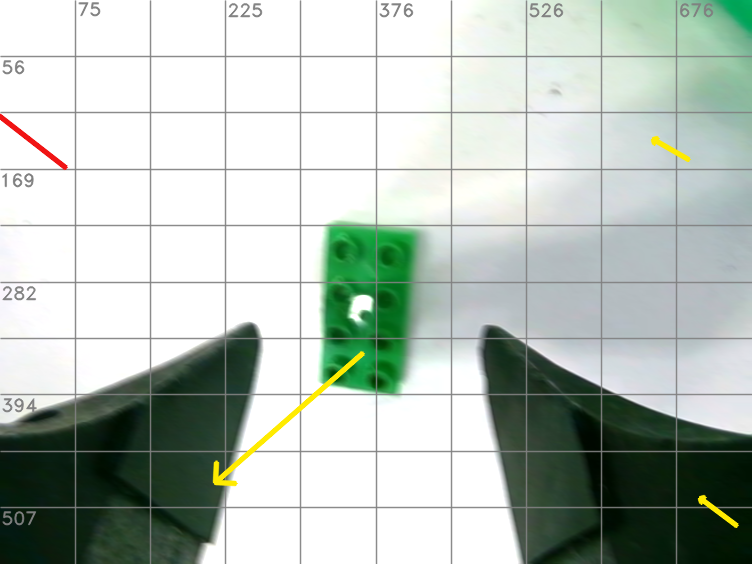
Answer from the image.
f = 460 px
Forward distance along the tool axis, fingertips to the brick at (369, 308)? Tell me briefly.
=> Approximately 18 mm.
